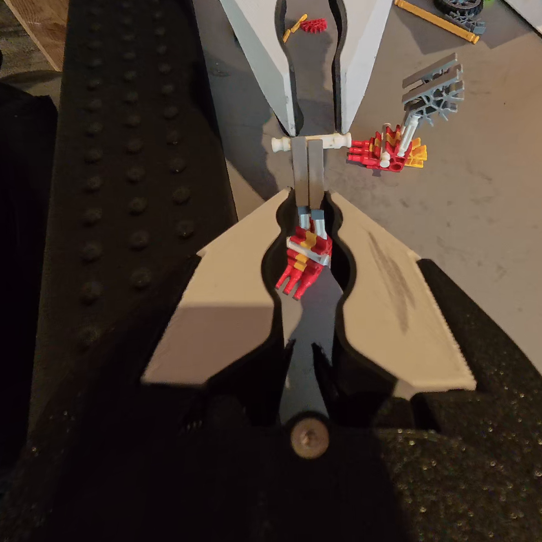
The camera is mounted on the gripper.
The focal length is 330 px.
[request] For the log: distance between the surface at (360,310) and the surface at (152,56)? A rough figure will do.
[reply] Looks like 25 cm.
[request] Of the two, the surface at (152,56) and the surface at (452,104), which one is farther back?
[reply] The surface at (152,56) is further.
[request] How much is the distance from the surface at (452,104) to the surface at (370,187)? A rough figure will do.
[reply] Close to 7 cm.
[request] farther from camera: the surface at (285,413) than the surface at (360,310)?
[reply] yes
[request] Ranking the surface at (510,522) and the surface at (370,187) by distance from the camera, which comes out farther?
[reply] I think the surface at (370,187).
